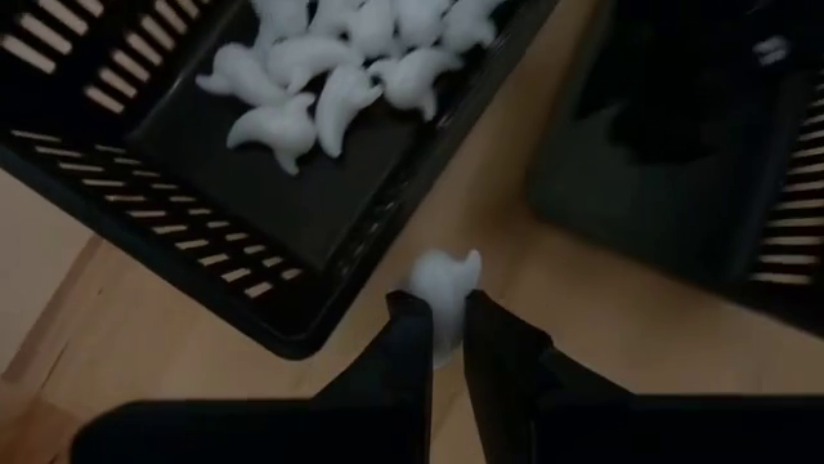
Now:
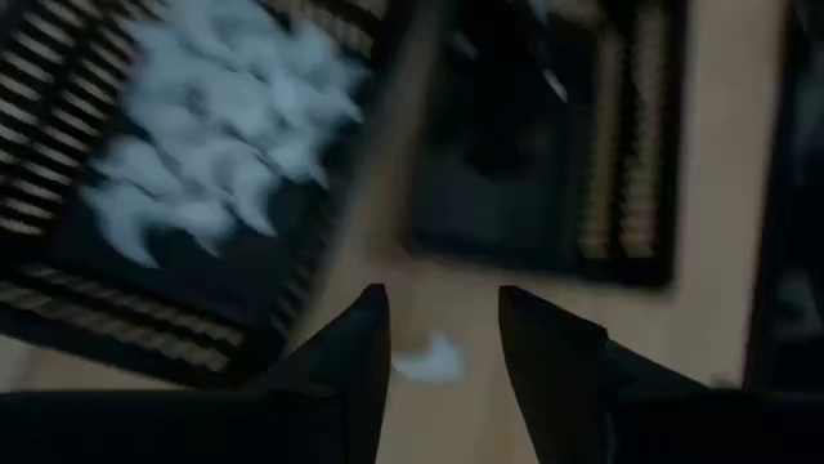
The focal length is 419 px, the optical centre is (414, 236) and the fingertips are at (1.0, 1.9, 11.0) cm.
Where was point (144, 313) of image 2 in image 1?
[212, 229]
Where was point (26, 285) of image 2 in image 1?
[101, 165]
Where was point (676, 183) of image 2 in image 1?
out of view
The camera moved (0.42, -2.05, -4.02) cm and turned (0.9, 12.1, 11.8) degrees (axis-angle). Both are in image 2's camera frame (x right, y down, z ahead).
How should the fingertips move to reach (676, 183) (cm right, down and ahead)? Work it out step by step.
Same point in image 1: out of view, so can't triangulate
Depth by eye ≈ 17.5 cm
Right of the camera ≈ 11.1 cm
Down from the camera ≈ -2.2 cm
Offset = (right, down, depth) − fingertips = (11.1, -2.2, 17.5) − (1.0, 1.9, 11.0) = (10.1, -4.1, 6.5) cm
Would closing now pinch that exact spot? no
